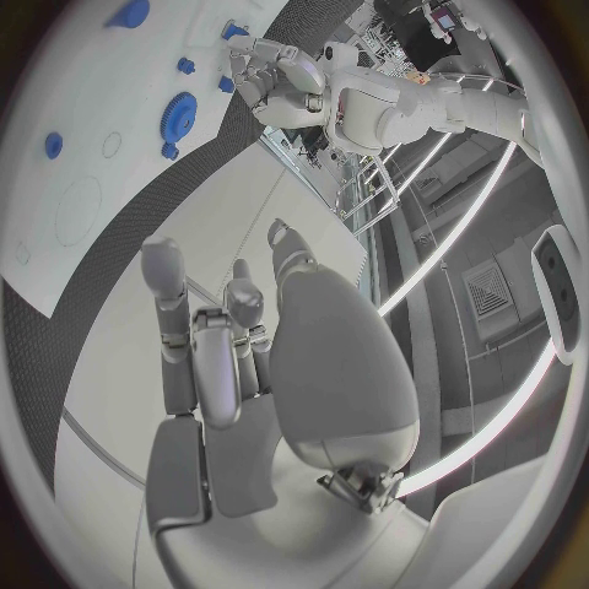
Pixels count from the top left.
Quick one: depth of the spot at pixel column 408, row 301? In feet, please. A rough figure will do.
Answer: Roughly 7 ft
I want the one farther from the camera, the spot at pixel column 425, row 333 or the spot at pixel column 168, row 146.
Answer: The spot at pixel column 425, row 333
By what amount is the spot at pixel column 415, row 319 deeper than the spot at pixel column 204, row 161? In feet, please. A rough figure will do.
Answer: Roughly 6 ft
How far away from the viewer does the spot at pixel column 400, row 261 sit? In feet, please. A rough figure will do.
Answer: Roughly 8 ft
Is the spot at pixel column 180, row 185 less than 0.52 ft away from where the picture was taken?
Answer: No
